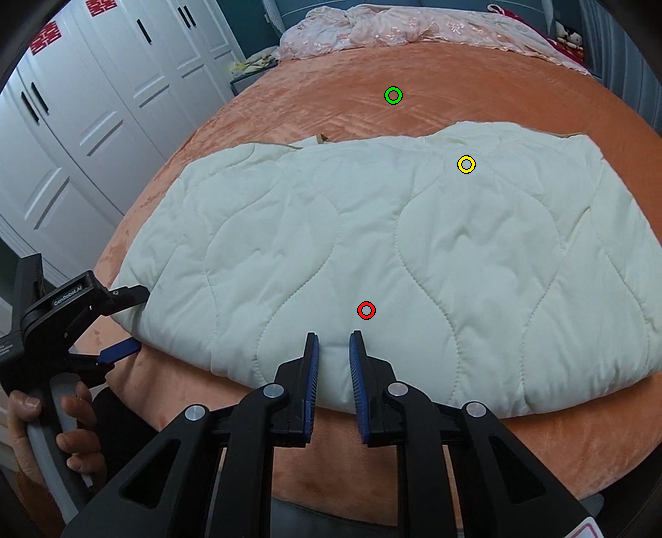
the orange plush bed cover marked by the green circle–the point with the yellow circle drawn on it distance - 36.0 cm.
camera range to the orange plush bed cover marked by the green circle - 39.3 cm.
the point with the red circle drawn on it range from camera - 13.2 cm.
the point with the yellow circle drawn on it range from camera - 15.5 cm.
